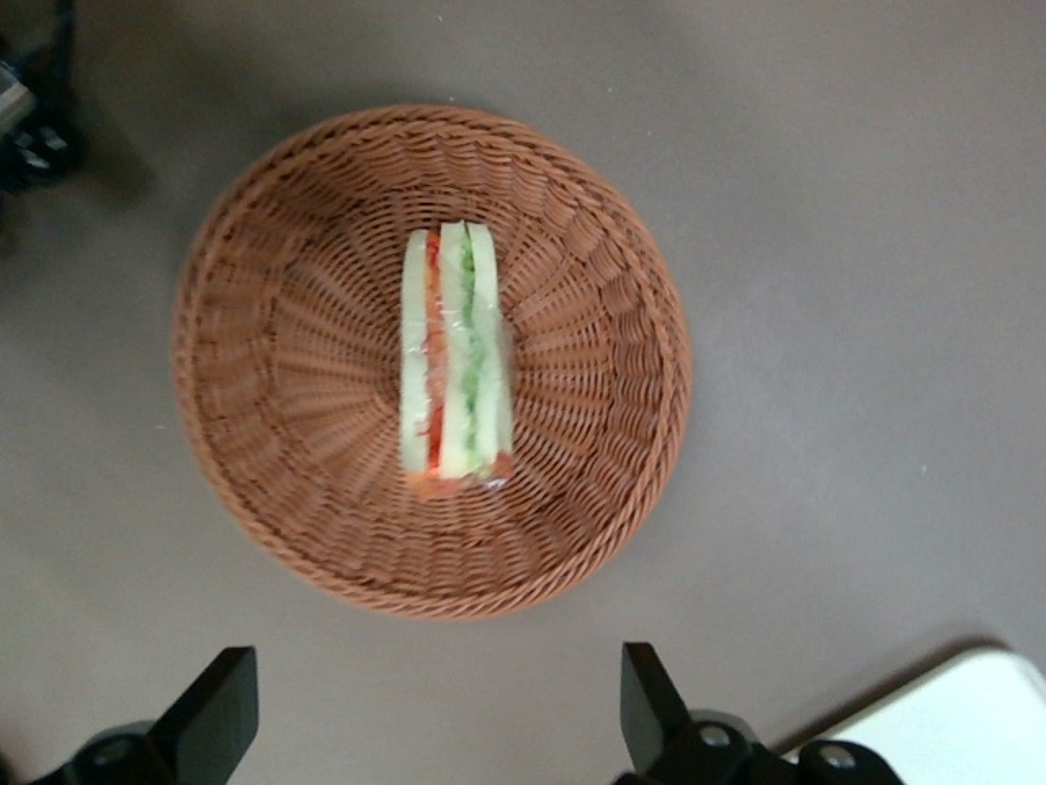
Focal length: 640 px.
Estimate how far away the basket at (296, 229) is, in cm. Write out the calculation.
Physical size ≈ 28.6 cm
Edges: (233, 187), (628, 536)
Apparent size = sqrt((628 - 233)^2 + (536 - 187)^2) = 527 px
Distance = focal length * physical size / apparent size = 640 * 28.6 / 527 = 34.7 cm
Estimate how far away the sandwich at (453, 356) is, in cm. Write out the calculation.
Physical size ≈ 5.2 cm
Edges: (401, 356), (509, 356)
Apparent size = 509 - 401 = 108 px
Distance = focal length * physical size / apparent size = 640 * 5.2 / 108 = 30.8 cm
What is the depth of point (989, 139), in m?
0.349
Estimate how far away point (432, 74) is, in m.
0.360
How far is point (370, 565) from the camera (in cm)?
39.9
